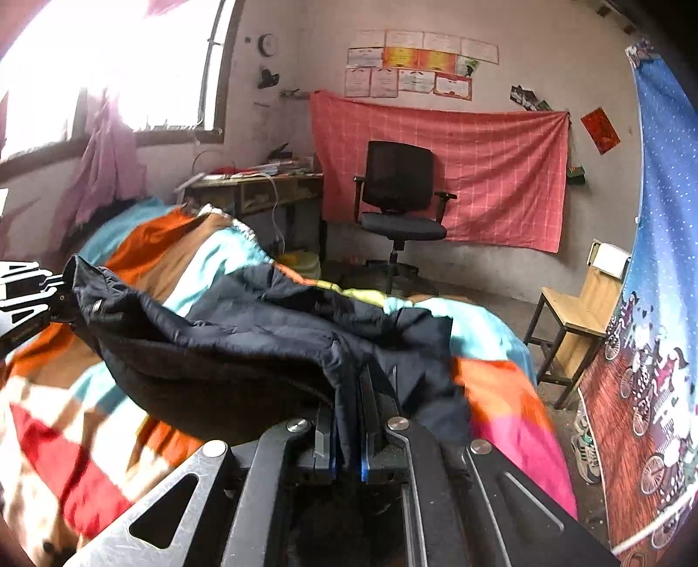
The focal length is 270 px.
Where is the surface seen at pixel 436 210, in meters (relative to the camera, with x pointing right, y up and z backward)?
(0.614, 0.616, -1.659)

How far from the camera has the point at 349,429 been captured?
0.247ft

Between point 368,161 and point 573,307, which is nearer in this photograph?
point 573,307

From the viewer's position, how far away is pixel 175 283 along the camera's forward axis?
0.585 meters

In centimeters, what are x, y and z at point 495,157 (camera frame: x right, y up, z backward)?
(100.6, 97.3, -140.4)

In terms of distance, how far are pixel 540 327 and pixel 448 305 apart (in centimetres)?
135.7

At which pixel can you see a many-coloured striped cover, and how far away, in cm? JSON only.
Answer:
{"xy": [183, 248], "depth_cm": 68.8}

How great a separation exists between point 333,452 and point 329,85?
87.00 inches

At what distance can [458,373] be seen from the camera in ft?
1.422

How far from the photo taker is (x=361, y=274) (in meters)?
1.779

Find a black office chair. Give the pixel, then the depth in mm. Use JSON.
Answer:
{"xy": [399, 201], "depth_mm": 1613}

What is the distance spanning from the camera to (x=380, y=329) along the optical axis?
1.425 feet

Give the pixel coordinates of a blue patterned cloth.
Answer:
[655, 306]

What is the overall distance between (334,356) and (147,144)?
4.201ft

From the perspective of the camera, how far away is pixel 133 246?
60.9 cm

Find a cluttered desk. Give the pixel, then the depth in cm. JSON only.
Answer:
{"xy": [257, 182], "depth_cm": 108.2}

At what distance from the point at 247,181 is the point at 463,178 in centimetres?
136.6

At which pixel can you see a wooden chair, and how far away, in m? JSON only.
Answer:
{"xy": [572, 314], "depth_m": 0.761}

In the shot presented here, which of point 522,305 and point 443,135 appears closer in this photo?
point 443,135

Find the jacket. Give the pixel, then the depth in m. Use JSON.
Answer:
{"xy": [245, 349], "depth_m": 0.089}

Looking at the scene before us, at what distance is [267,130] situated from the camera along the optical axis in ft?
4.924

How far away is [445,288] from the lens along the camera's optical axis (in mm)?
1843

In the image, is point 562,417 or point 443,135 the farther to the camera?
point 443,135
